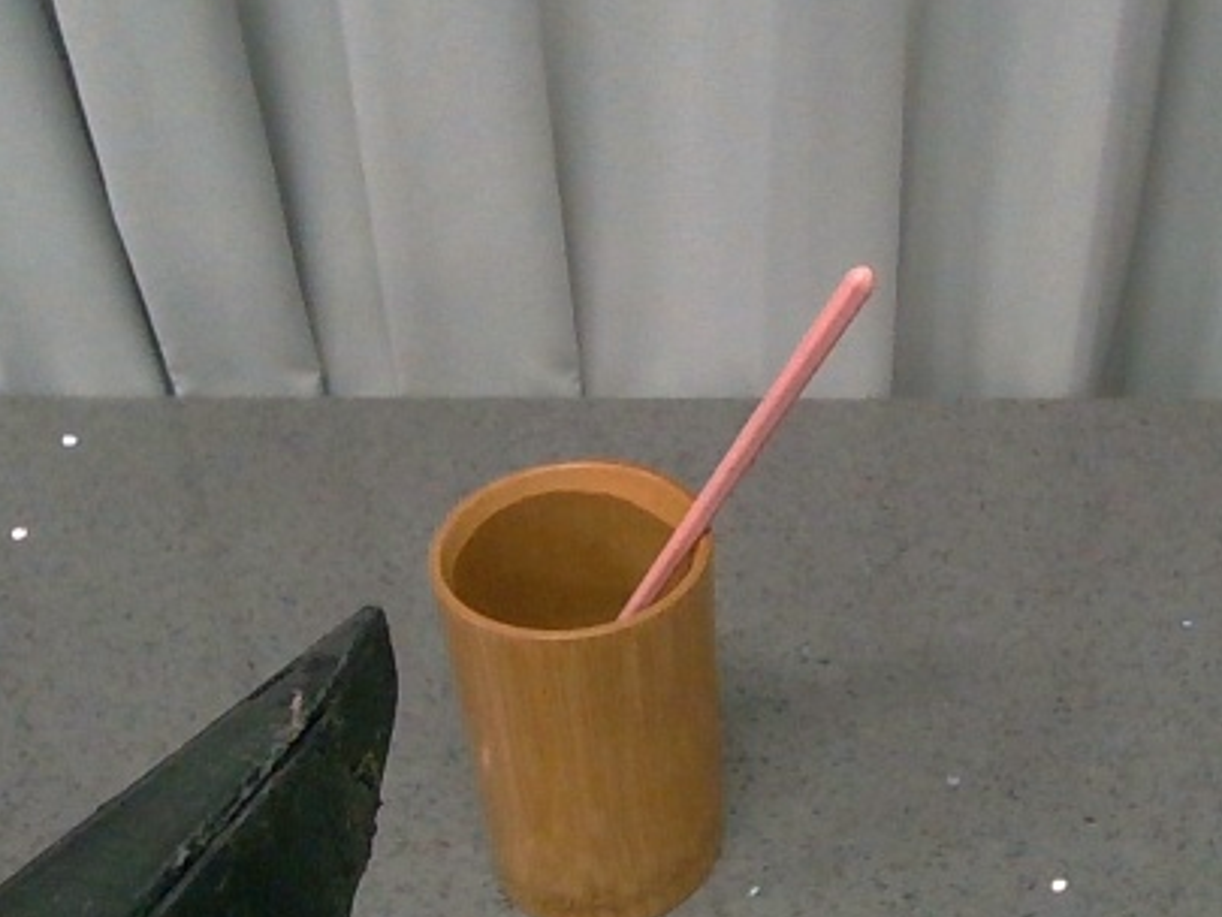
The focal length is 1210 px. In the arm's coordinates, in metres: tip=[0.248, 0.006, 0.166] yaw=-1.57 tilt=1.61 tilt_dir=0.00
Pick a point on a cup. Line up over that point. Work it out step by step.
Cup: pixel (592, 716)
Where the gripper would land: below the picture
Error right in the picture ≈ -0.061 m
Error up in the picture ≈ 0.170 m
Picture right, in the arm's axes = (cos(yaw), sin(yaw)) = (cos(-1.57), sin(-1.57)) = (0.001, -1.000)
Picture up, in the arm's axes = (-sin(yaw), cos(yaw)) = (1.000, 0.001)
Move = error right × picture right + error up × picture up = -0.061 × (0.001, -1.000) + 0.170 × (1.000, 0.001) = (0.170, 0.061) m
Goal = tip + move = (0.248, 0.006) + (0.170, 0.061) = (0.418, 0.067) m
Length of the move = √(0.170² + 0.061²) = 0.181 m
Lined up already (within 0.02 m)? 0.181 ≥ 0.02, so no
